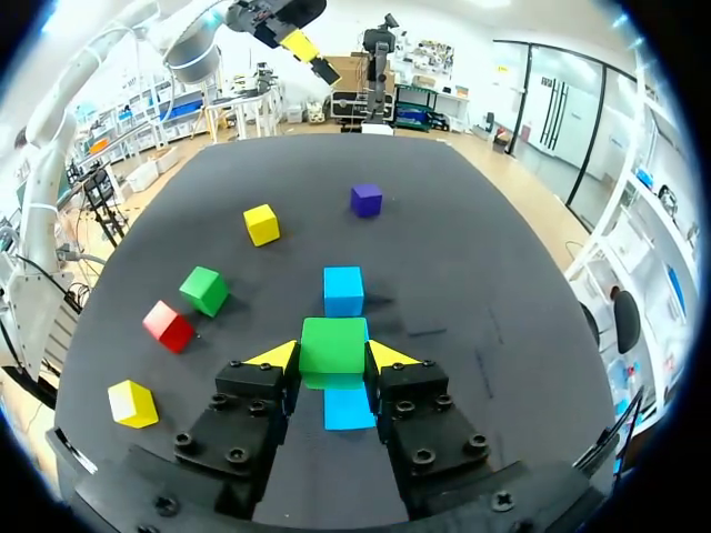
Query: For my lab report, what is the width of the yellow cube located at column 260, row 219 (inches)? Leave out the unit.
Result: 1.3
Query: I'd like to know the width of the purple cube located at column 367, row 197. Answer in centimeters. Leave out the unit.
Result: 3.7
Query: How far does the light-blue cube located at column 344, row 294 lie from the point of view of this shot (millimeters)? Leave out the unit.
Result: 174
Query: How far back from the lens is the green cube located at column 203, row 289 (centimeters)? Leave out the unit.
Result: 17.2
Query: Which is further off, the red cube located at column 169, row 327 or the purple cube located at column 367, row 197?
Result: purple cube
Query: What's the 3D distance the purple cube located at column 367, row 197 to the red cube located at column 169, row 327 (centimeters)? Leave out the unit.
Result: 24.5
